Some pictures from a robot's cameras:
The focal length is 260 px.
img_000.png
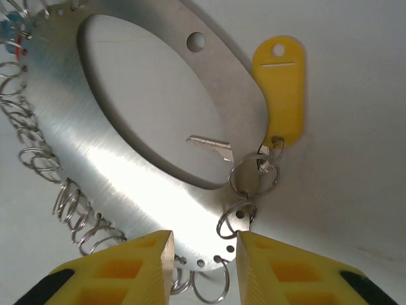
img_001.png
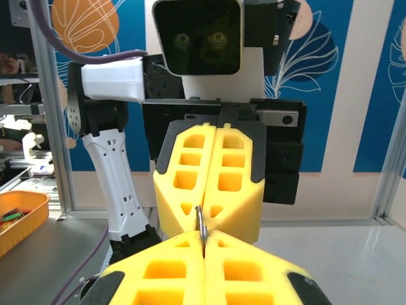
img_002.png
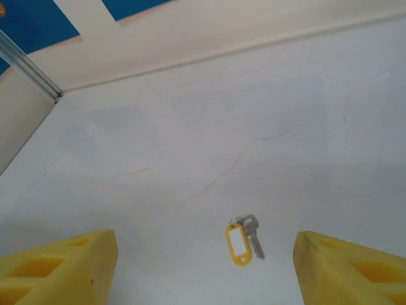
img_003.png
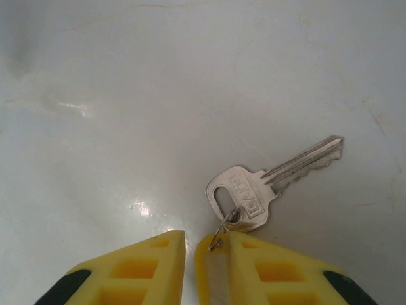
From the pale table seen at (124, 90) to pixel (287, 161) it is 0.08 m.
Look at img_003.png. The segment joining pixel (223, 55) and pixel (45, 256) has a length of 0.13 m.
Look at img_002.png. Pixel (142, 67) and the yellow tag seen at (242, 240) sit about 0.55 m from each other.
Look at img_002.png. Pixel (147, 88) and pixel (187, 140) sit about 0.23 m from each other.
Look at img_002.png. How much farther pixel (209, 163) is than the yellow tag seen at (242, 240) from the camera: 0.09 m.
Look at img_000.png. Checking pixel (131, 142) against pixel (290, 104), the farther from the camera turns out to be pixel (131, 142).
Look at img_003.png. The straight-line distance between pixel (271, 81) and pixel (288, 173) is 0.04 m.
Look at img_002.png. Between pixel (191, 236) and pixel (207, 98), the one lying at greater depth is pixel (207, 98).
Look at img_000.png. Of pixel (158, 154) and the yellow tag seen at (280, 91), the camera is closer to the yellow tag seen at (280, 91).
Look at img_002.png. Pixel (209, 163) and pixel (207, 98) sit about 0.15 m from each other.
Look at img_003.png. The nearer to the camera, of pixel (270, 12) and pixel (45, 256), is pixel (270, 12).
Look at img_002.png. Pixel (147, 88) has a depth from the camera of 0.60 m.
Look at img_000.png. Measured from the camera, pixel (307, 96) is 0.11 m away.
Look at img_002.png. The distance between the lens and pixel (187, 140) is 0.44 m.
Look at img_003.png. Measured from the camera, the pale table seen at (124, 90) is 0.12 m away.
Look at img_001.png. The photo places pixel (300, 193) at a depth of 0.85 m.
